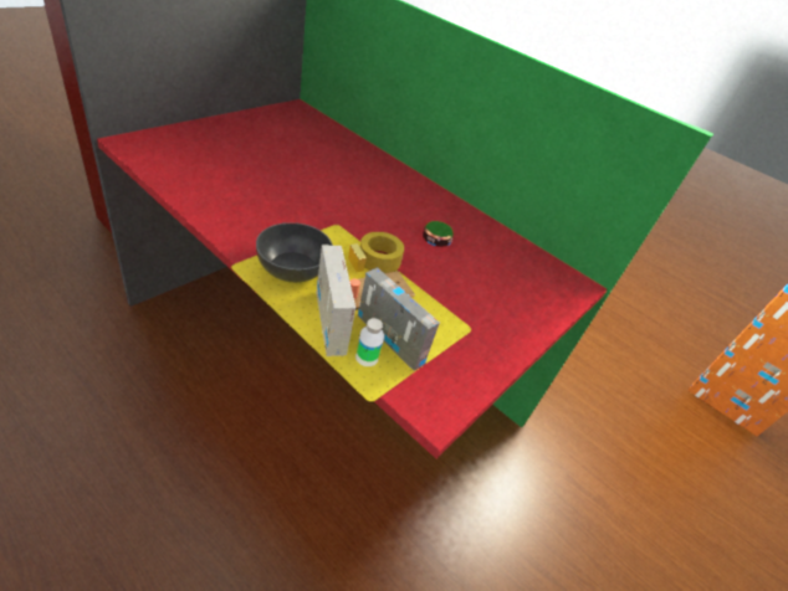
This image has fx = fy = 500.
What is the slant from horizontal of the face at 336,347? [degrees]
Around 90 deg.

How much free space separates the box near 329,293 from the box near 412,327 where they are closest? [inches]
Around 1.7 inches.

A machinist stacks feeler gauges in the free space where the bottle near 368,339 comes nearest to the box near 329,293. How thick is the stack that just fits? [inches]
Around 0.8 inches.

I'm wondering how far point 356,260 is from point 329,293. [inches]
Around 10.7 inches.

